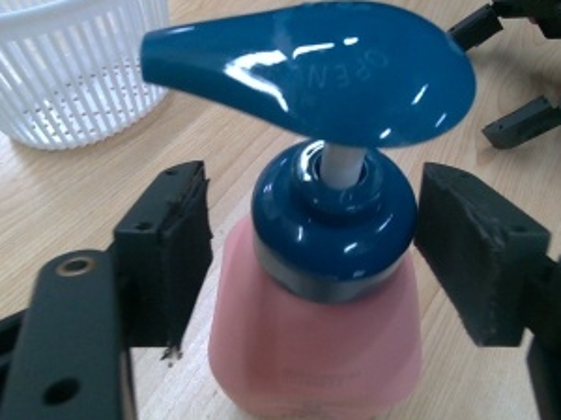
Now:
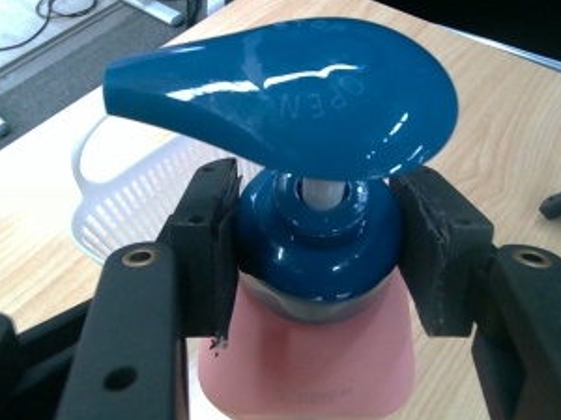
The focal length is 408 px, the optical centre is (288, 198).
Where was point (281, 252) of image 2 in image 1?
moved
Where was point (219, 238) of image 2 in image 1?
on the gripper
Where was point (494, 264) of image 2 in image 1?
on the gripper
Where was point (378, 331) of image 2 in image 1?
moved
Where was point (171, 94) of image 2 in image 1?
moved
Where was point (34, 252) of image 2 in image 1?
out of view
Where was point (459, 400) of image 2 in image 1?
hidden
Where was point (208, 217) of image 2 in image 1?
on the gripper
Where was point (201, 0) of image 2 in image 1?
out of view
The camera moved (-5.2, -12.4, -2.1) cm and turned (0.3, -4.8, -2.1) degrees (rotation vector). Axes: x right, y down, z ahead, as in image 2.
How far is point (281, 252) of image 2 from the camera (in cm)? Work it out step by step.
Match in image 1: it moved, so can't triangulate
Estimated depth ~ 8.6 cm
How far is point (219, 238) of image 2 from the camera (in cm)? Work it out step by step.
Match in image 1: it moves with the camera, so can't triangulate
Estimated depth ~ 8.2 cm
